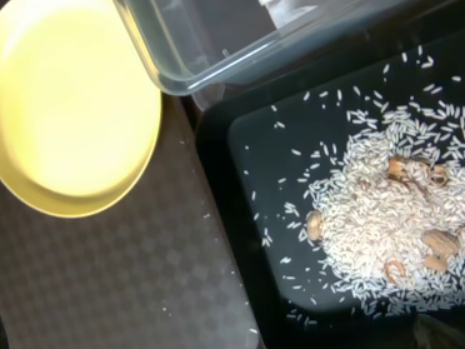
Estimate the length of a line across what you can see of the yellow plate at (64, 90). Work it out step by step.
Actual size ≈ 18.4 cm
Edge pixels: (9, 1), (114, 203)
Size in pixels = √((114 − 9)² + (203 − 1)²) = 228 px
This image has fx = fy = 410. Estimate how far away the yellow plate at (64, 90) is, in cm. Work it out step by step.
Depth = focal length × actual size ÷ size in pixels = 410 × 18.4 ÷ 228 = 33.1 cm
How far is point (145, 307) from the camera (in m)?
0.352
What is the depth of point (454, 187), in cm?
25.0
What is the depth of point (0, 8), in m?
0.350
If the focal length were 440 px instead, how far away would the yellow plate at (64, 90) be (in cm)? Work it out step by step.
Depth = focal length × actual size ÷ size in pixels = 440 × 18.4 ÷ 228 = 35.5 cm
